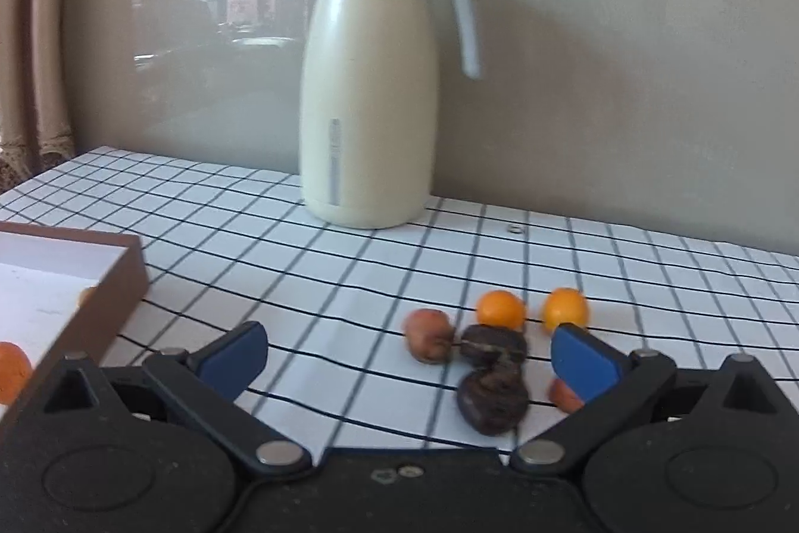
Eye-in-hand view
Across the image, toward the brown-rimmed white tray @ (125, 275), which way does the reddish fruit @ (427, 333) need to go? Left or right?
Left

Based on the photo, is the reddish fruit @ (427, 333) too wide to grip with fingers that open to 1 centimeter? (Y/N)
Y

